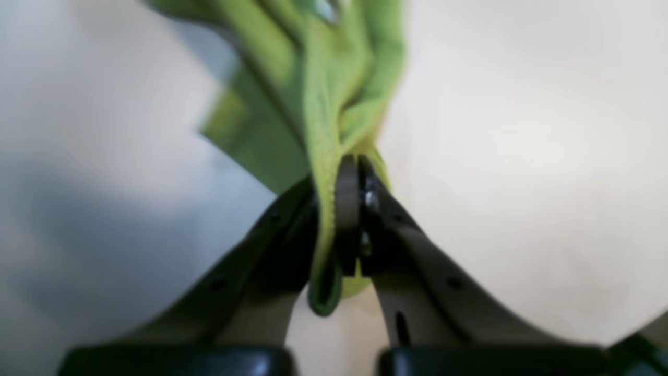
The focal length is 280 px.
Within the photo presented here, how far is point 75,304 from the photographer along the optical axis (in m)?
0.209

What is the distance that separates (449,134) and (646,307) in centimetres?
14.7

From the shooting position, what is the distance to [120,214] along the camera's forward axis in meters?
0.193

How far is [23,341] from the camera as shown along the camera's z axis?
219 millimetres

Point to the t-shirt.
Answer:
[323,79]

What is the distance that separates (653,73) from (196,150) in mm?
258

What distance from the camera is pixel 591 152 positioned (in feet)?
0.496

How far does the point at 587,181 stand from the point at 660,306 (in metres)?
0.082

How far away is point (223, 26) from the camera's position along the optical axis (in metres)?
0.165

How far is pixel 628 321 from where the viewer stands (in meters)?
0.157

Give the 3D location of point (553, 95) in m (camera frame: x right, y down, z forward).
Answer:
(0.114, -0.051, 0.150)

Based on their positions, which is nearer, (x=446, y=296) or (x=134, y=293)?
(x=446, y=296)

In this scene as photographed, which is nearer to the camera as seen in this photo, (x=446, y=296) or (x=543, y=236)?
(x=446, y=296)

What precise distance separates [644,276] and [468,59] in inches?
6.06

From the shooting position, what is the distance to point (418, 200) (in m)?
0.166

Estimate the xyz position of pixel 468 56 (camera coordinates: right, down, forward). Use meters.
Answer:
(0.070, -0.073, 0.153)

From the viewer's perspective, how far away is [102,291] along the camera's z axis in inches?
8.03

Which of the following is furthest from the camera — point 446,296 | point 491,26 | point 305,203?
point 491,26

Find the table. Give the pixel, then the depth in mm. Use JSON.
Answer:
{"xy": [521, 157], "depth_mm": 156}
